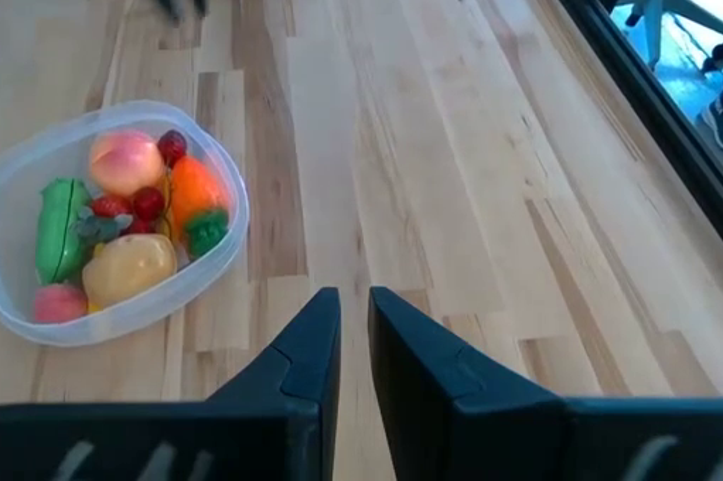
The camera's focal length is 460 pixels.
In a NumPy image array indexed as img[row, col] with row 0 at the top, is the row index of the pink ball @ <60, 302> larger than that of the peach-pink fruit @ <126, 160>?
yes
If the camera pans steadily, which direction, left or right, makes the pink ball @ <60, 302> drop out of view soonest?
right
In a NumPy image array indexed as img[row, col] with row 0 at the top, is the row index of the peach-pink fruit @ <126, 160> larger than that of the green pod @ <62, 252>?
no
